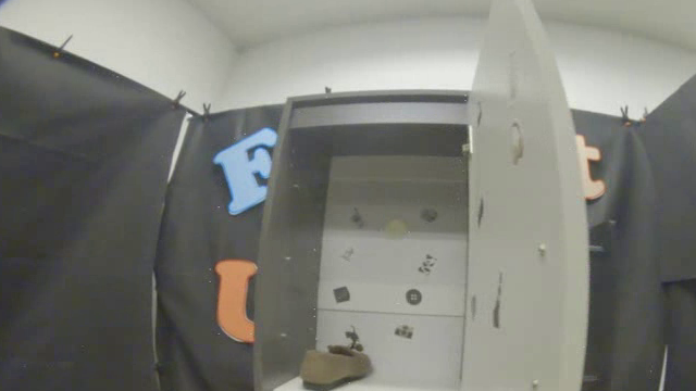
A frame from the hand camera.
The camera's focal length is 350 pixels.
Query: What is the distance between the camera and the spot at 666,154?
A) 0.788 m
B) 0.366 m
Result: A
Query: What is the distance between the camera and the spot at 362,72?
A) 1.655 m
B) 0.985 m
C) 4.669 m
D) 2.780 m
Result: A
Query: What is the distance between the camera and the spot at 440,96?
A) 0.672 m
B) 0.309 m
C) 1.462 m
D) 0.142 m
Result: A
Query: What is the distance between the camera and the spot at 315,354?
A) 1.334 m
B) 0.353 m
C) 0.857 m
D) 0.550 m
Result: D
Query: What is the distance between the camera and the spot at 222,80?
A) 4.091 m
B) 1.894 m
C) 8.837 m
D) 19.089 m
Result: B
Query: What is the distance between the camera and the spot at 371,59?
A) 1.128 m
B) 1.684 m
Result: B
